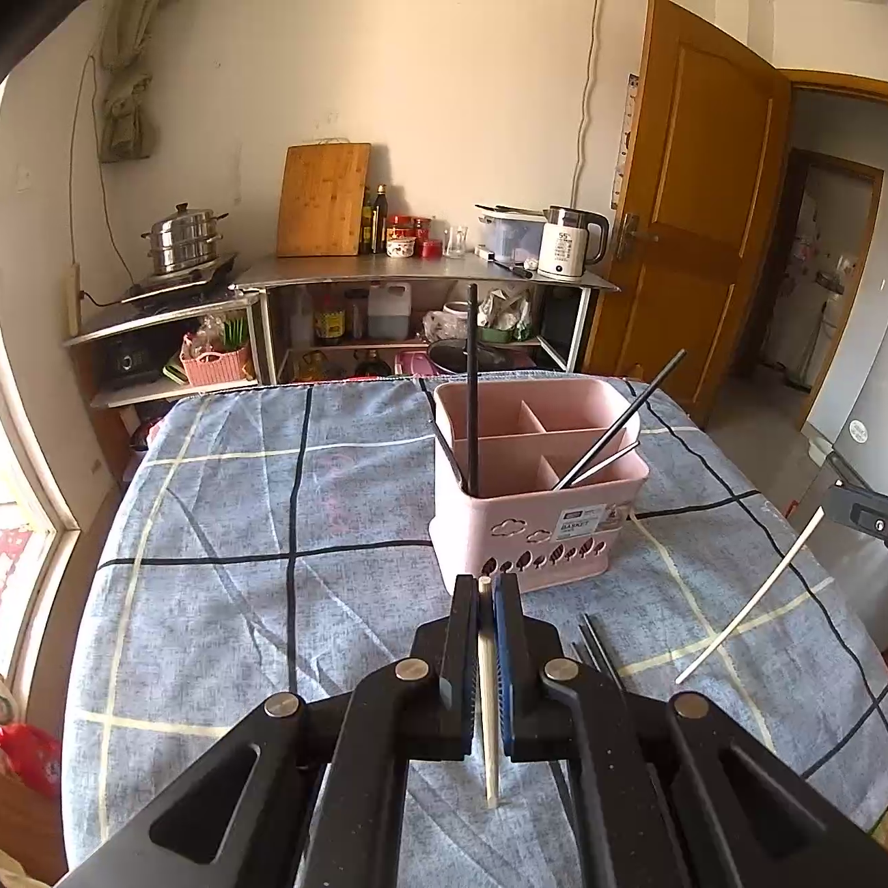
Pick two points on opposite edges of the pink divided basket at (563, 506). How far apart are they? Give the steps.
True size: about 17.3 cm
Edge pixels: (538, 378), (538, 589)
Size in pixels = 589 - 378 = 211 px
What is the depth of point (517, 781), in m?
0.216
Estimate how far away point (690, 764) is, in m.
0.052
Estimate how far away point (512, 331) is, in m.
1.600
